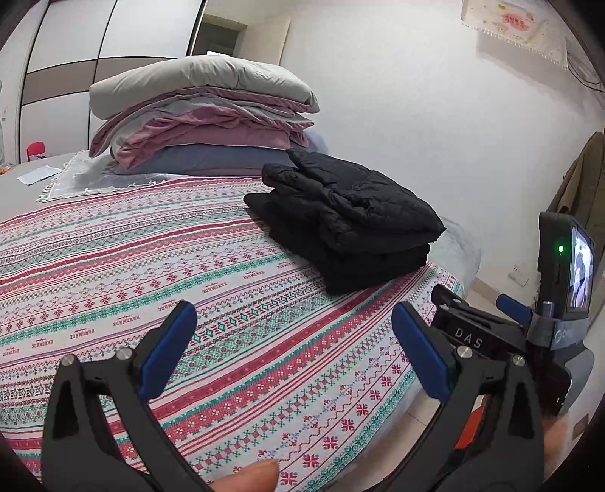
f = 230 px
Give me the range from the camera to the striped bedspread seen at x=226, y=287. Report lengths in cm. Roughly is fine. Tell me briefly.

Depth: 34 cm.

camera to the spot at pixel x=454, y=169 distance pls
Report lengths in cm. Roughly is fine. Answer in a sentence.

That's 124 cm.

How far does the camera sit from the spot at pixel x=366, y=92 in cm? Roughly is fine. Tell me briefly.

Around 157 cm.

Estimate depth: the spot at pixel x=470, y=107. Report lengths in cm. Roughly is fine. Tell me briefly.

Maybe 102 cm.

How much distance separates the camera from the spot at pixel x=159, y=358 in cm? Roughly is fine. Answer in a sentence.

The depth is 7 cm.

